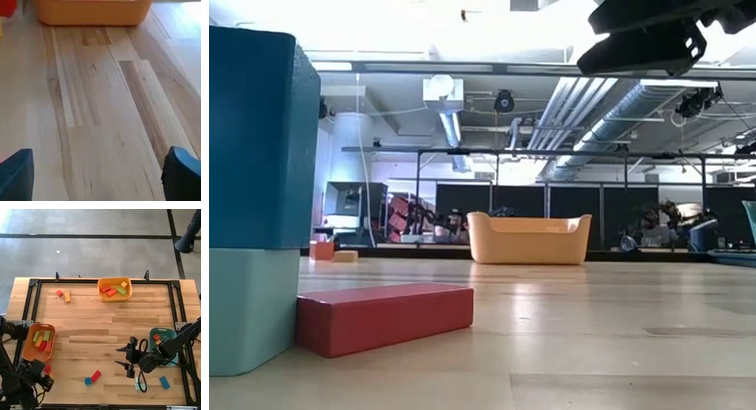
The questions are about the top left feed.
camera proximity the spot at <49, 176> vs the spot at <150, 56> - The spot at <49, 176>
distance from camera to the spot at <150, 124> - 0.334 meters
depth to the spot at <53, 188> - 0.263 meters
